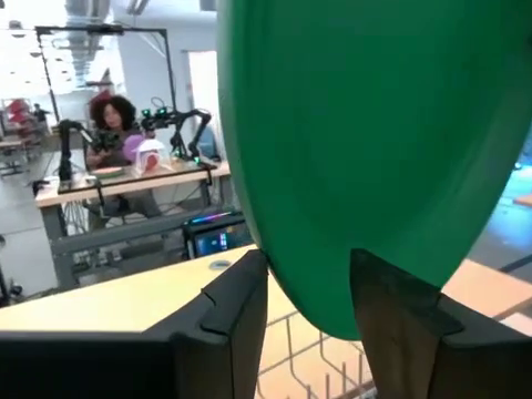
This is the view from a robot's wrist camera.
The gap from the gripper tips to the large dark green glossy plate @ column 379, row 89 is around 8.7 centimetres.
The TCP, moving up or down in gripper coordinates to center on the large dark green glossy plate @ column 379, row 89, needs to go 4.9 centimetres up.
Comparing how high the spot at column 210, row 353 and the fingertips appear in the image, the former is lower.
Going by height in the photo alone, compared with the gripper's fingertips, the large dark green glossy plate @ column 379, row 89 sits higher.
